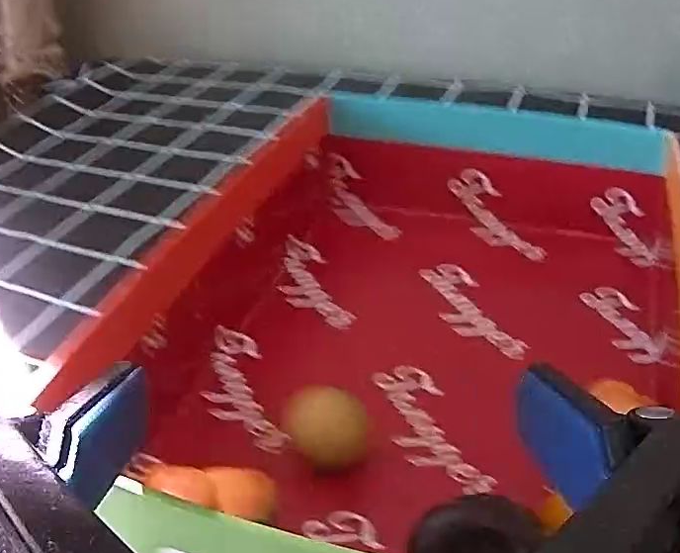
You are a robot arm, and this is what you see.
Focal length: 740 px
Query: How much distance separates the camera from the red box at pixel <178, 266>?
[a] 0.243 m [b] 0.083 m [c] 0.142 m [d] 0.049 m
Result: [a] 0.243 m
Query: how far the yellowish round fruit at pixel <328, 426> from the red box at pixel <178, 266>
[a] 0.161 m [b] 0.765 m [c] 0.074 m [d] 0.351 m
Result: [c] 0.074 m
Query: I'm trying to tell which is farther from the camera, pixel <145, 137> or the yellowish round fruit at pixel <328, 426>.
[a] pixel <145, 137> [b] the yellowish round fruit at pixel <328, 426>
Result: [a] pixel <145, 137>
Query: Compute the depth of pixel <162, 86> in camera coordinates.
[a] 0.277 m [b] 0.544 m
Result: [b] 0.544 m
